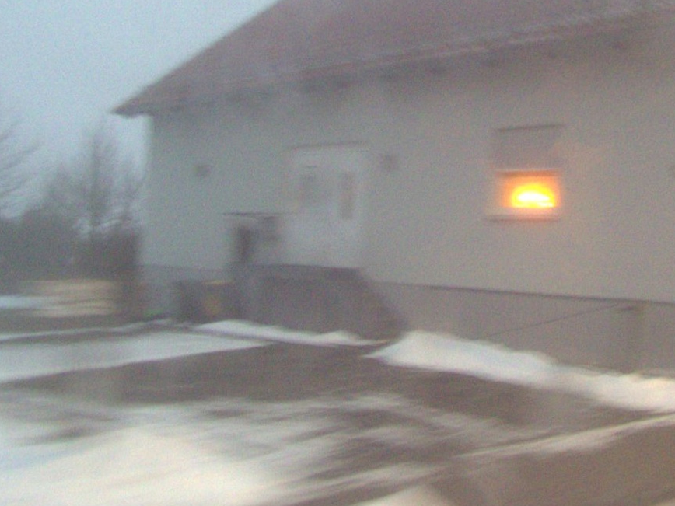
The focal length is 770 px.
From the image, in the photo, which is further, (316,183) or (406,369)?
(316,183)

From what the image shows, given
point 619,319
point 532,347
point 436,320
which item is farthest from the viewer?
point 436,320

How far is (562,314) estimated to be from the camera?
11.6 metres

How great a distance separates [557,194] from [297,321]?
18.7ft

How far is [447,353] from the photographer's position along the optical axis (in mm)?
10550

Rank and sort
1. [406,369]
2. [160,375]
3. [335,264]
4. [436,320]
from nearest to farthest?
[160,375] → [406,369] → [436,320] → [335,264]

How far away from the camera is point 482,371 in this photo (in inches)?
392

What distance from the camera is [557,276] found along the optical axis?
1168cm

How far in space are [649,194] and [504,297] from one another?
2670 mm

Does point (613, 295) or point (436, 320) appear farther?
point (436, 320)

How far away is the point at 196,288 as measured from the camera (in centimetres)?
1580

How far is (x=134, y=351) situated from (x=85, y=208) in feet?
74.1

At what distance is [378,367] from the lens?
398 inches

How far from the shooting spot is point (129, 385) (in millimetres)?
8208

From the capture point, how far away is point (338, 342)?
41.3ft

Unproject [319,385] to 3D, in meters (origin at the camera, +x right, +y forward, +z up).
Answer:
(-0.20, 8.59, -1.42)

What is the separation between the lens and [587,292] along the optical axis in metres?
11.4

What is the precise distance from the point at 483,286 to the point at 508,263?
69.1 inches

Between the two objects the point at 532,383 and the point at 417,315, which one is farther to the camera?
the point at 417,315

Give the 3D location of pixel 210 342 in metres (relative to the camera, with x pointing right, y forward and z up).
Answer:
(-2.02, 12.27, -1.37)

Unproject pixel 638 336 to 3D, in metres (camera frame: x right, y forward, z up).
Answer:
(3.50, 8.96, -0.95)

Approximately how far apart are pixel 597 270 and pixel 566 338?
1.07 metres

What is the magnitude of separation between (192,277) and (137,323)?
202 cm
